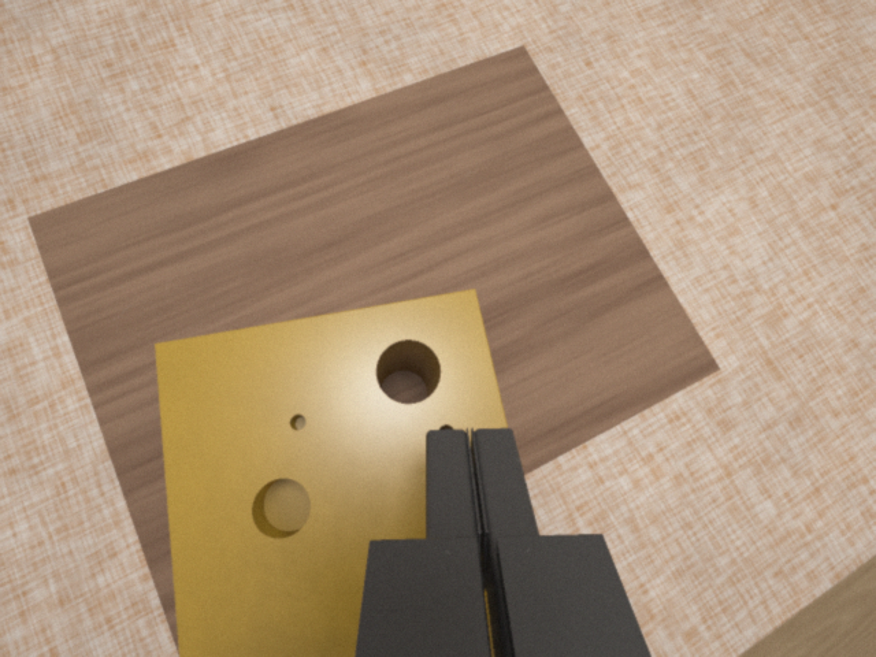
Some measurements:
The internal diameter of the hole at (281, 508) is 1.9 cm.
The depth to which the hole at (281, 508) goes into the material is 1.6 cm.
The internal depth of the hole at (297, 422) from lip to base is 1.1 cm.
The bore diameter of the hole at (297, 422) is 0.6 cm.
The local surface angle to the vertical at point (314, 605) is 90°.
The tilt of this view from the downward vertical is 15°.
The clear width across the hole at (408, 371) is 2.4 cm.
